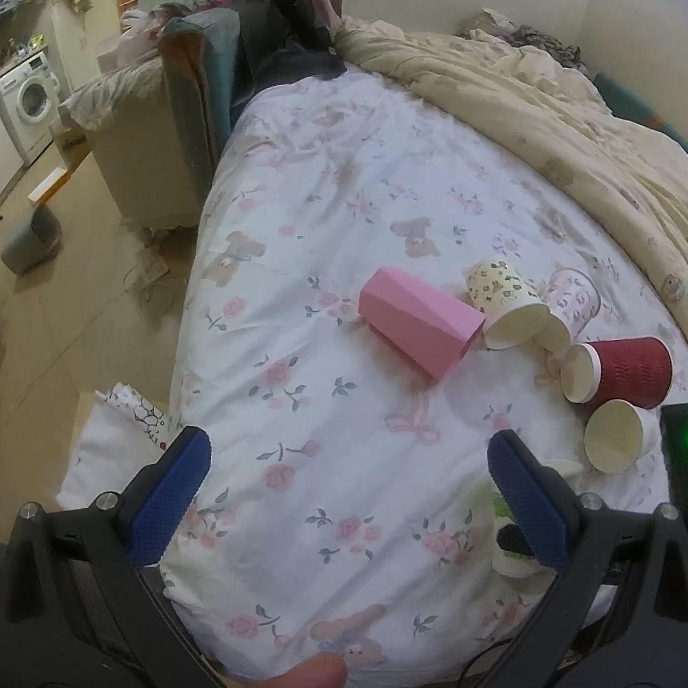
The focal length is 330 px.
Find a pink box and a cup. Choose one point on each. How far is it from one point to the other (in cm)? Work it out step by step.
Pink box: pixel (433, 328), depth ≈ 23.4 cm
Cup: pixel (510, 304), depth ≈ 25.1 cm
Difference in the image plane ≈ 7.7 cm
Depth difference = 25.1 − 23.4 = 1.7 cm
Total distance = √(difference in the image plane² + depth difference²) = √(7.7² + 1.7²) = 7.9 cm
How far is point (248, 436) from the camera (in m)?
0.213
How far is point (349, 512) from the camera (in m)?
0.207
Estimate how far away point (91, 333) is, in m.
0.756
